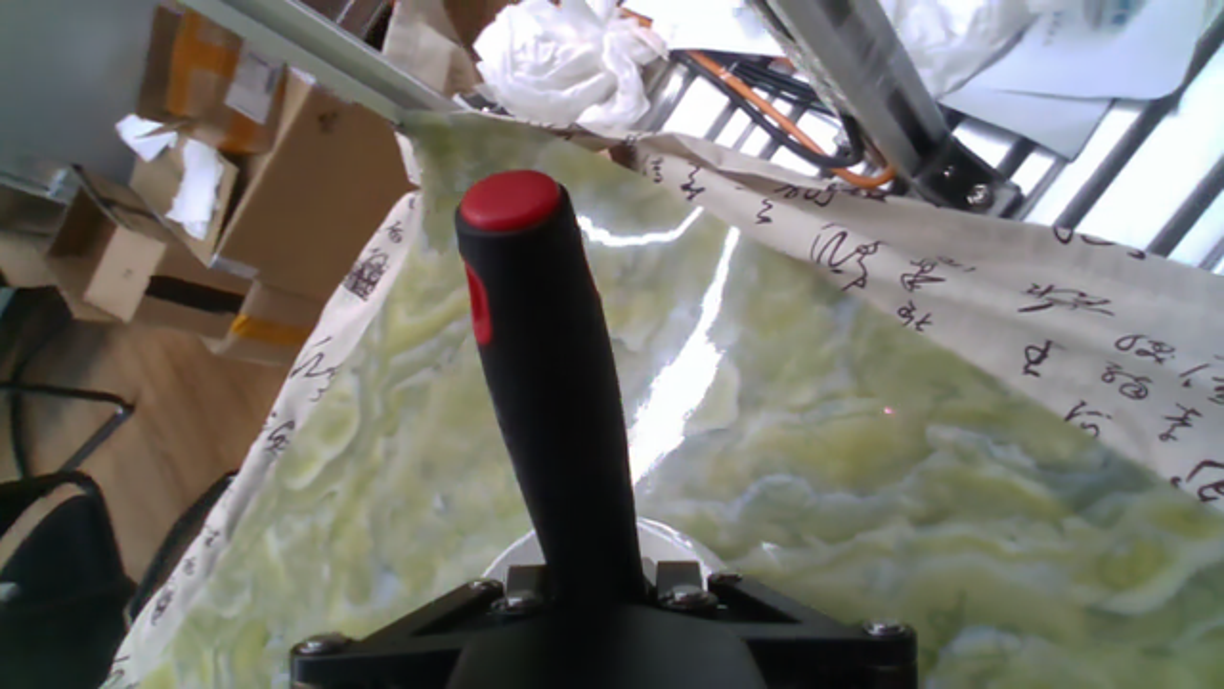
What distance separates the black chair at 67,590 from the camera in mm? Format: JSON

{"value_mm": 1477}

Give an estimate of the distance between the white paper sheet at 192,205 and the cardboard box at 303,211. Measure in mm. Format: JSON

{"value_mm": 193}

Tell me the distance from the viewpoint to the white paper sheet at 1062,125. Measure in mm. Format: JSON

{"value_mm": 422}

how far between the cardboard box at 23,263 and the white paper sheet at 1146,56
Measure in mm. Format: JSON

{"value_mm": 2127}

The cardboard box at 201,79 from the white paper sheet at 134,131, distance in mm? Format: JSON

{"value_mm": 327}

